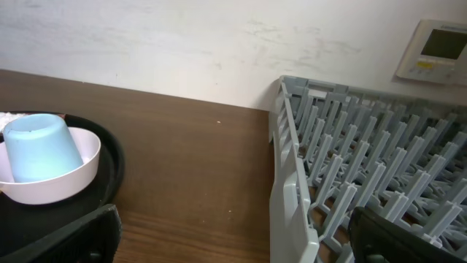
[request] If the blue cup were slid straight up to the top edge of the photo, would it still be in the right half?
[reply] no
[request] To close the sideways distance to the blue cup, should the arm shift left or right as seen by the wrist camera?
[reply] left
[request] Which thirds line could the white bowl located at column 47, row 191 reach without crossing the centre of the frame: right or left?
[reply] left
